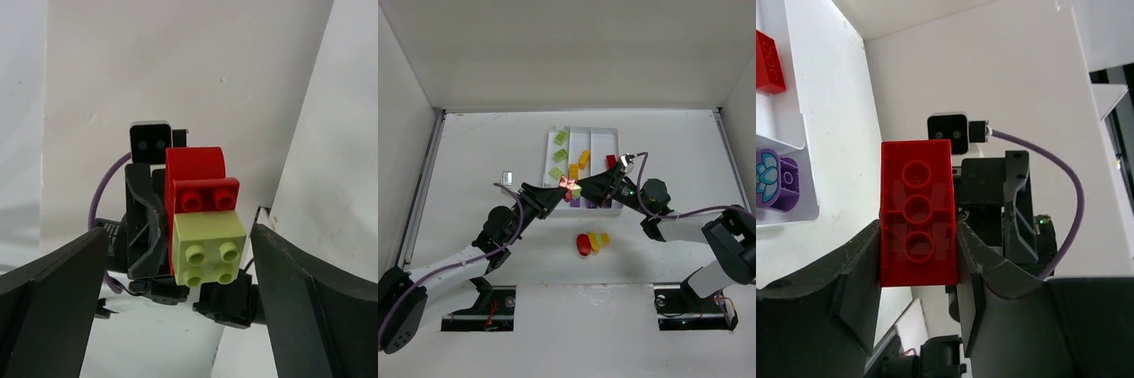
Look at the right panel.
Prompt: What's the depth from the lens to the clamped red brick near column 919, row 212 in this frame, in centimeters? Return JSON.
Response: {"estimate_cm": 13.7}

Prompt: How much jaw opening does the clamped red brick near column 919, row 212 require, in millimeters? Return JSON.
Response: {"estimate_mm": 32}

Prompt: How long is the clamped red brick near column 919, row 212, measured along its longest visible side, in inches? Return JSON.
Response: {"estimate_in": 2.6}

